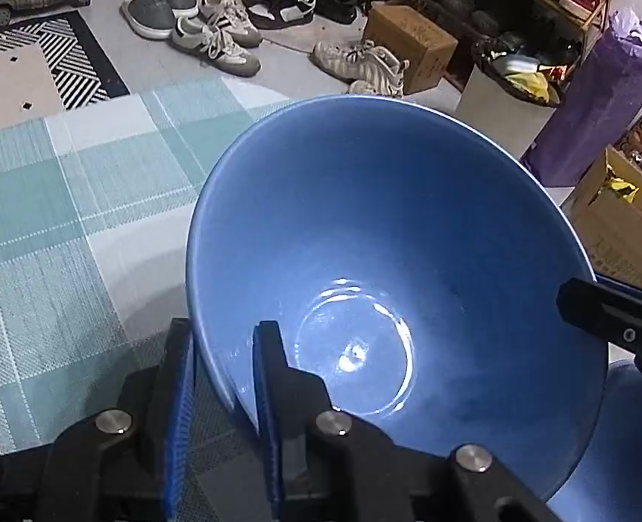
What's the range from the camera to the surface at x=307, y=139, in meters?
Approximately 0.203 m.
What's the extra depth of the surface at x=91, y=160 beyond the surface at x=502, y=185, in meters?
Approximately 0.091 m.
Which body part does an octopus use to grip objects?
Its arms, which have suckers
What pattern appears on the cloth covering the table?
The cloth has a checked pattern of green and white.
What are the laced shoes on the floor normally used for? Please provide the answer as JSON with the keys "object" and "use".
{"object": "shoes", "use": "covering and protecting the feet"}
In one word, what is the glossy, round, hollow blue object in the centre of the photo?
Bowl
